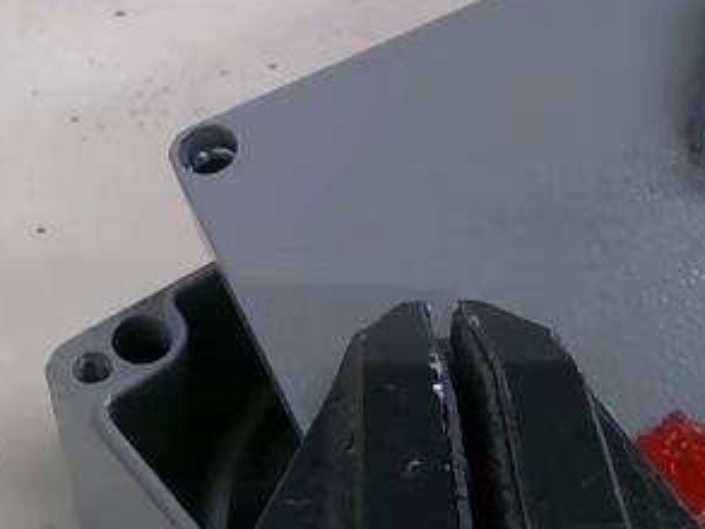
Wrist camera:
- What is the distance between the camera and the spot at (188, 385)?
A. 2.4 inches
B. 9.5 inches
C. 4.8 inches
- C. 4.8 inches
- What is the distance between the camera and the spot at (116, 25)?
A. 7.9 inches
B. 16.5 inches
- A. 7.9 inches
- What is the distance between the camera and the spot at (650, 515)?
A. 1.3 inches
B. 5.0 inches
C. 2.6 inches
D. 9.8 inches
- C. 2.6 inches
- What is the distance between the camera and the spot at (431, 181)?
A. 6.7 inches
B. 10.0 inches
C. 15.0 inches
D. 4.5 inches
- D. 4.5 inches
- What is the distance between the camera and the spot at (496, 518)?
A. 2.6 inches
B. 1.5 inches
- A. 2.6 inches
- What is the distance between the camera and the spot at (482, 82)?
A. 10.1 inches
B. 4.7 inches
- B. 4.7 inches
